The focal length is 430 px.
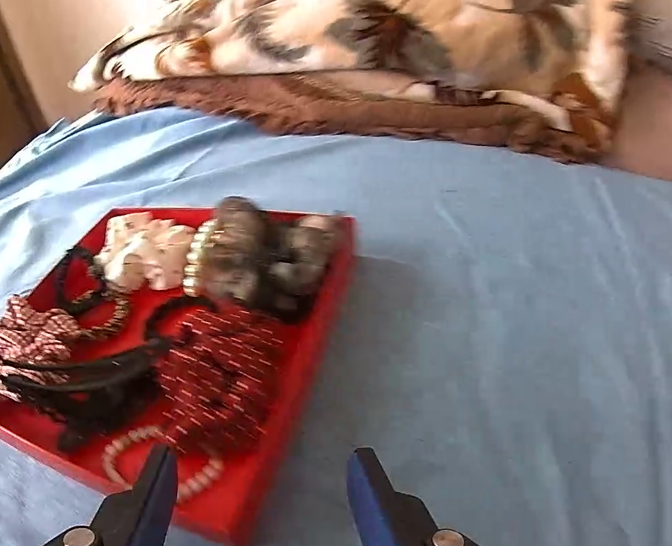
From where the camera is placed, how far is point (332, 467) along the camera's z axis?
0.669ft

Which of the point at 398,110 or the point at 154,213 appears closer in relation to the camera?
the point at 154,213

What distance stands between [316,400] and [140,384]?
105mm

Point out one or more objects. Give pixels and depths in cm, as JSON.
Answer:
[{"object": "bed", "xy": [511, 282], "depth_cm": 30.8}, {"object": "rumpled leaf-patterned blanket", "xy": [407, 4], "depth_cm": 42.1}]

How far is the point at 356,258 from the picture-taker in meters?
0.338

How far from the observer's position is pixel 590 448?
20.1 centimetres

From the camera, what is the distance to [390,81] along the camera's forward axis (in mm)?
486

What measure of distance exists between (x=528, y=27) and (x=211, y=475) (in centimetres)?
53.4

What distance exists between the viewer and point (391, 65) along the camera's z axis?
18.10 inches

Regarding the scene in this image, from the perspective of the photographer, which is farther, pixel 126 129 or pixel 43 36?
pixel 43 36

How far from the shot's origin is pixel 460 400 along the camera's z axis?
234mm

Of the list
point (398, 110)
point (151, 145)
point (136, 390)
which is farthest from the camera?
point (151, 145)

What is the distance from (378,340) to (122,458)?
0.173m

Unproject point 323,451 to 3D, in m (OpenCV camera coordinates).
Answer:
(-0.005, 0.093, 0.211)

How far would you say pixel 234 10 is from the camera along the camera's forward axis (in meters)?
0.531

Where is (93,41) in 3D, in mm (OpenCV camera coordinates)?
(-597, -656, 890)

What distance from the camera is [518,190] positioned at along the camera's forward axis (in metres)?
0.410

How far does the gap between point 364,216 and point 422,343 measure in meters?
0.151
